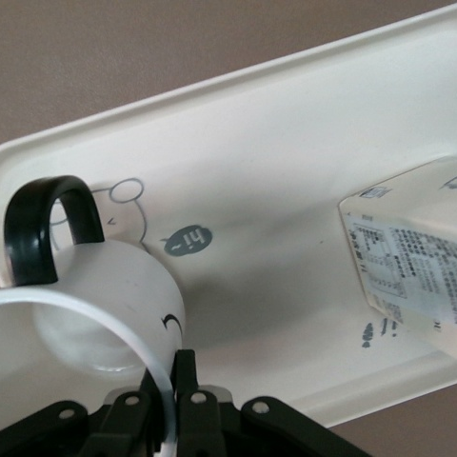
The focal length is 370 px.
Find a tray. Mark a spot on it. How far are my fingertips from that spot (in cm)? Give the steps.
Where the fingertips would meet: at (174, 372), depth ≈ 16.4 cm
Tray: at (225, 173), depth ≈ 20.9 cm
Forward = object depth - fingertip depth = 20.9 - 16.4 = 4.5 cm
Right of the fingertips ≈ 2.6 cm
Down from the fingertips ≈ -9.6 cm
Distance = √(forward² + right² + down²) = √(4.5² + 2.6² + (-9.6)²) = 10.9 cm
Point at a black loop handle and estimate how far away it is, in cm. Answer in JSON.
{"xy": [28, 247], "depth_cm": 11.8}
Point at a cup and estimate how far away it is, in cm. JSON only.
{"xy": [36, 343], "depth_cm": 19.1}
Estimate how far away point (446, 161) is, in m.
0.206
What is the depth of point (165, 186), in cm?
20.8
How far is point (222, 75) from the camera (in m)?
0.200
